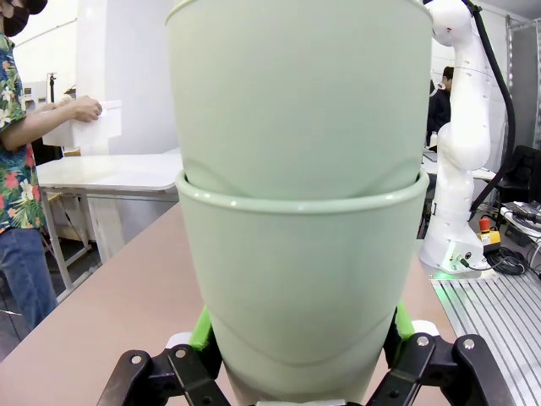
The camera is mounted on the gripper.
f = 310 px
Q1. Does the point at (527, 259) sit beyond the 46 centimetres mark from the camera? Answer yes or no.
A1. Yes.

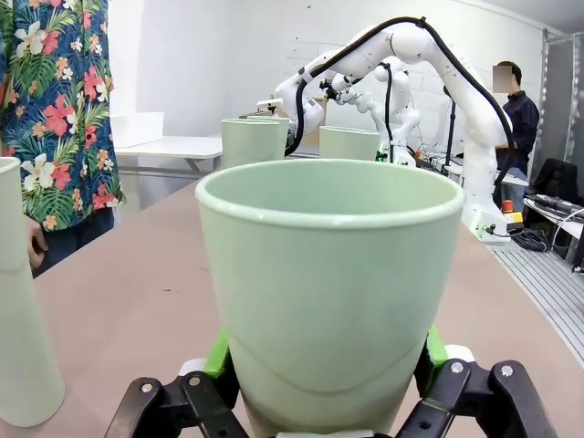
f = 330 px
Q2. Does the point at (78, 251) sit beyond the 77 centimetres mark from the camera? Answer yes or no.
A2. No.

